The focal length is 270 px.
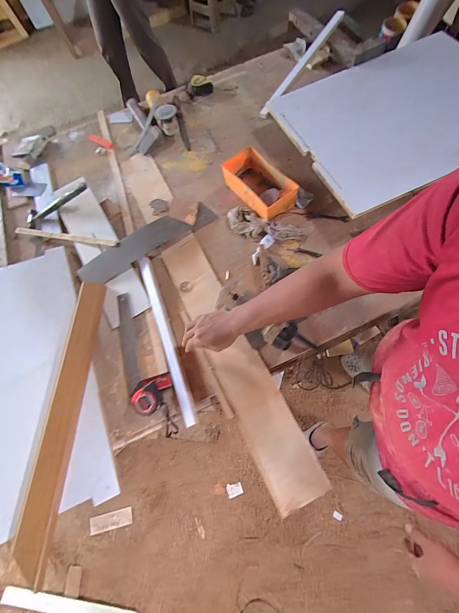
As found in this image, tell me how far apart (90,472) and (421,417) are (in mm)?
688

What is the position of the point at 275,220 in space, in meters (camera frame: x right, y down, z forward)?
(0.145, -0.273, 0.824)

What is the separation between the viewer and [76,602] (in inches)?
47.79

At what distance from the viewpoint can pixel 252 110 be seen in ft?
3.38

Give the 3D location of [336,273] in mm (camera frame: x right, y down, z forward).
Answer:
(182, -57, 444)

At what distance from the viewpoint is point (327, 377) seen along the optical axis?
1.36m

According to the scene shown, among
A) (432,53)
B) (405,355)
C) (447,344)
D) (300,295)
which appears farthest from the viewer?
(432,53)

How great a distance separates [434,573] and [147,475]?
1.21m

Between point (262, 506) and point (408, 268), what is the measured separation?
4.380 feet

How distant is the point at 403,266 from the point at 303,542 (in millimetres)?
1379

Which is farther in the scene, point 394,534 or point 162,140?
point 394,534

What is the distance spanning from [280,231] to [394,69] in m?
0.74

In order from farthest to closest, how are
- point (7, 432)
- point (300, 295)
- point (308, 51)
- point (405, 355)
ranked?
point (308, 51) → point (7, 432) → point (300, 295) → point (405, 355)

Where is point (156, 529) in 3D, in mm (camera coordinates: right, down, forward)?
(-325, 998, 1268)

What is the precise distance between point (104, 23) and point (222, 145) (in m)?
1.54

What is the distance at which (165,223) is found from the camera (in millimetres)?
865

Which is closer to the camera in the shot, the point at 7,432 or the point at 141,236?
the point at 7,432

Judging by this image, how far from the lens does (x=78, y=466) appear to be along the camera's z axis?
66.4 cm

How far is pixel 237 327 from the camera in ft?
1.93

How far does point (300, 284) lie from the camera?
1.586ft

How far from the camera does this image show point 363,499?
1.19 metres

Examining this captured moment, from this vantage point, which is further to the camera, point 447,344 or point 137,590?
point 137,590

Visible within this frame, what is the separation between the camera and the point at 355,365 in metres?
1.33
